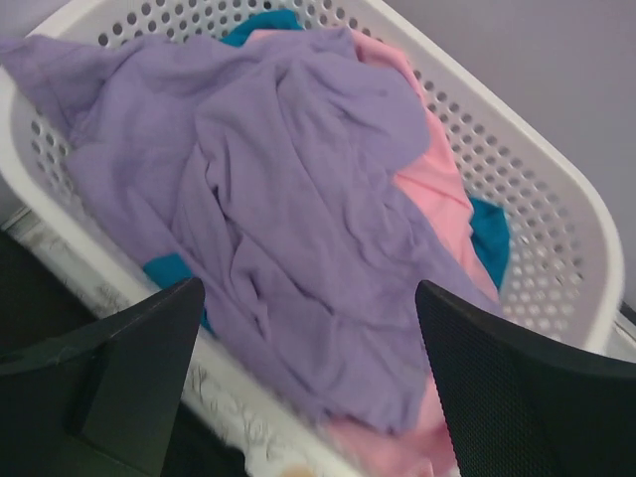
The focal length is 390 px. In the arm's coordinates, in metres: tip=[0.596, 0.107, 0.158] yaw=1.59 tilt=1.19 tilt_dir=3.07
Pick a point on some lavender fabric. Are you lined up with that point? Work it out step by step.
Lavender fabric: at (245, 161)
Spot straight below the gripper: (278, 313)
Gap right in the image ≈ -0.024 m
Gap up in the image ≈ 0.087 m
Image right, in the arm's axes = (cos(yaw), sin(yaw)) = (cos(1.59), sin(1.59)) = (-0.019, 1.000)
Image up, in the arm's axes = (-sin(yaw), cos(yaw)) = (-1.000, -0.019)
Move = gap right * image right + gap up * image up = -0.024 * (-0.019, 1.000) + 0.087 * (-1.000, -0.019) = (-0.087, -0.026) m
Target = tip + move = (0.596, 0.107) + (-0.087, -0.026) = (0.509, 0.081) m
Length of the move = sqrt((-0.087)^2 + (-0.026)^2) = 0.091 m
Lined up (within 0.02 m)? 0.091 >= 0.02, so no
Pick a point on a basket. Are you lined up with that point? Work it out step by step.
Basket: at (561, 290)
Spot straight below the gripper: (278, 313)
Gap right in the image ≈ 0.188 m
Gap up in the image ≈ 0.019 m
Image right, in the arm's axes = (cos(yaw), sin(yaw)) = (cos(1.59), sin(1.59)) = (-0.019, 1.000)
Image up, in the arm's axes = (-sin(yaw), cos(yaw)) = (-1.000, -0.019)
Move = gap right * image right + gap up * image up = 0.188 * (-0.019, 1.000) + 0.019 * (-1.000, -0.019) = (-0.023, 0.188) m
Target = tip + move = (0.596, 0.107) + (-0.023, 0.188) = (0.573, 0.295) m
Length of the move = sqrt((-0.023)^2 + 0.188^2) = 0.189 m
Lined up (within 0.02 m)? 0.189 >= 0.02, so no
